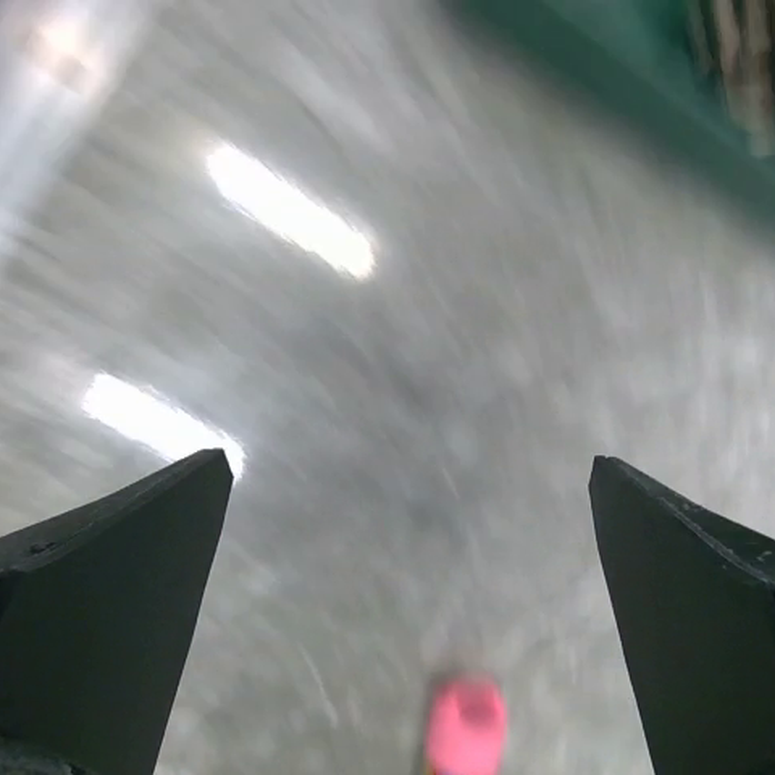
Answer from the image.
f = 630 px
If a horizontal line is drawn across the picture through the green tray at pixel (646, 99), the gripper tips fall below it.
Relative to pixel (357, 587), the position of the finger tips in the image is higher.
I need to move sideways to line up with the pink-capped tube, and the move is 23 millimeters to the right.
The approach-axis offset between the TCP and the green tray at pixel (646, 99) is 196 millimeters.
